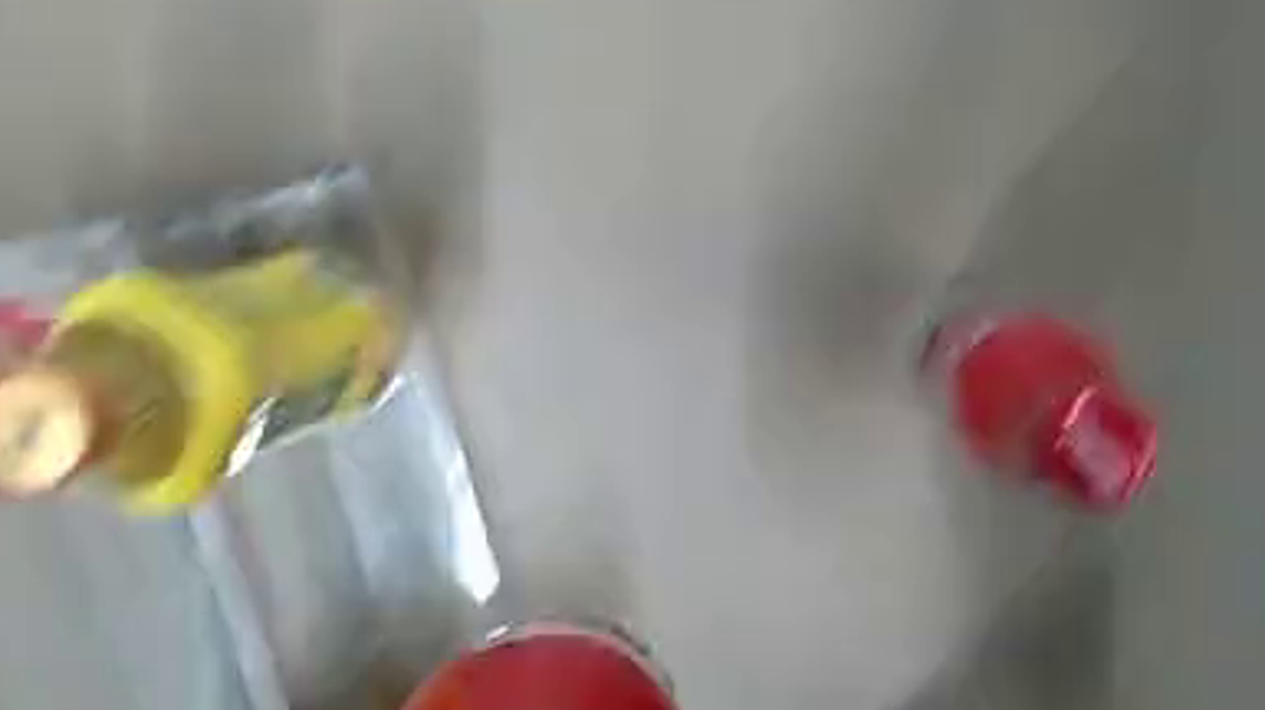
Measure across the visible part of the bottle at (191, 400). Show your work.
Actual size ≈ 6.3 cm
Opposite edges: (123, 275), (230, 471)
Size in pixels = √((230 − 123)² + (471 − 275)²) = 223 px
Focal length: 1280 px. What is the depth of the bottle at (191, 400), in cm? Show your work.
Depth = focal length × actual size / size in pixels = 1280 × 6.3 / 223 = 36.2 cm
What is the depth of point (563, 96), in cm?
50.2
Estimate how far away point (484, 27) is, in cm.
50.2
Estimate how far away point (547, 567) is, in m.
0.540
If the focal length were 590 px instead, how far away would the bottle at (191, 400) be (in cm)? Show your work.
Depth = focal length × actual size / size in pixels = 590 × 6.3 / 223 = 16.7 cm
